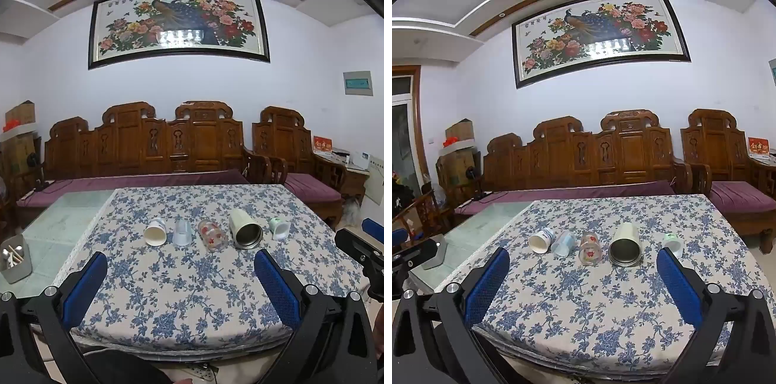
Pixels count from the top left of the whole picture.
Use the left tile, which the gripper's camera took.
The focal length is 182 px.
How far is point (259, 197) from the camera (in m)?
0.851
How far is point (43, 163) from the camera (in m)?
1.626
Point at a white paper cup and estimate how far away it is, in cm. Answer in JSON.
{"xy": [155, 232], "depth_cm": 54.7}
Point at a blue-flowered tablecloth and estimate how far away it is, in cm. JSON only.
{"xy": [181, 295], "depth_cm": 38.6}
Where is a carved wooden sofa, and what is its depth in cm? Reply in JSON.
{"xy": [151, 148], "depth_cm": 158.9}
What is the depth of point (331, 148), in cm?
143.3
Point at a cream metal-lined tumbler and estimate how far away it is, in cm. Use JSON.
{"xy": [244, 229], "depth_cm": 51.7}
